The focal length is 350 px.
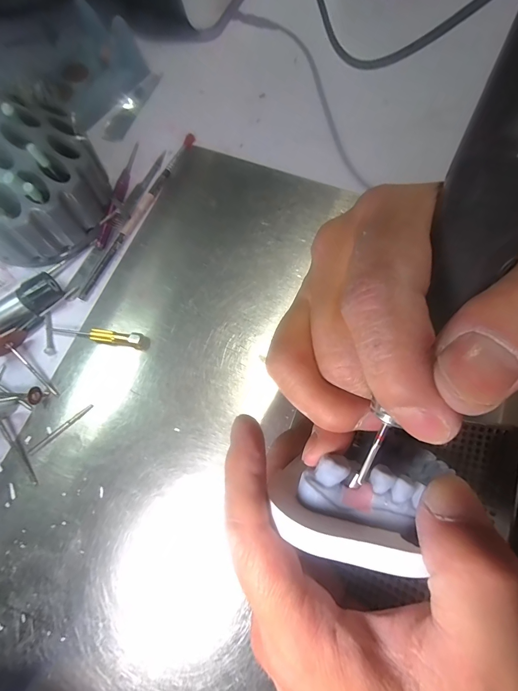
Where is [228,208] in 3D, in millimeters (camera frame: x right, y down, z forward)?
(-23, -103, 264)

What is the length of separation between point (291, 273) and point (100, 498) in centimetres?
18.2

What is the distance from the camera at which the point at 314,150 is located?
0.929 feet

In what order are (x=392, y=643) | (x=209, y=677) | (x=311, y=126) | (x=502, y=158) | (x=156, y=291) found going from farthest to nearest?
(x=311, y=126) → (x=156, y=291) → (x=209, y=677) → (x=392, y=643) → (x=502, y=158)

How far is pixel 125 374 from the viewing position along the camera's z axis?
223 millimetres

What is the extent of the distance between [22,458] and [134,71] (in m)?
0.319

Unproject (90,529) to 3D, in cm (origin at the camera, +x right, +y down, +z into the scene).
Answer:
(-9.3, 10.2, 19.5)

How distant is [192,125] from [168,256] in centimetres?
12.8

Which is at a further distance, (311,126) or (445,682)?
(311,126)

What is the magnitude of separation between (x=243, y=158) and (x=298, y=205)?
0.206ft

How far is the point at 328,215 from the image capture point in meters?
0.261

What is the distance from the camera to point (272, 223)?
0.260 meters

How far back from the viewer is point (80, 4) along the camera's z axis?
284 millimetres

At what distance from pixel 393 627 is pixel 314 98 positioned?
1.171 feet

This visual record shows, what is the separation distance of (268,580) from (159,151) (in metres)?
0.301

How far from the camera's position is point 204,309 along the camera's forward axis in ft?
0.776

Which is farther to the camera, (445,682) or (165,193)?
(165,193)

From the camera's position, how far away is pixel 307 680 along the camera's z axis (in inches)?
4.02

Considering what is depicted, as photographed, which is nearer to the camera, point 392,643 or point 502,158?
point 502,158

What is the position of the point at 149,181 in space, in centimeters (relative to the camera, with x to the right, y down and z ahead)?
(-8.5, -12.7, 27.2)

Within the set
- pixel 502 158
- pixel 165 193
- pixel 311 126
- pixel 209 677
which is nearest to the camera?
pixel 502 158

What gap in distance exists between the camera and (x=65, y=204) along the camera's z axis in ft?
0.715

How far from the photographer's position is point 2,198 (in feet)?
0.667
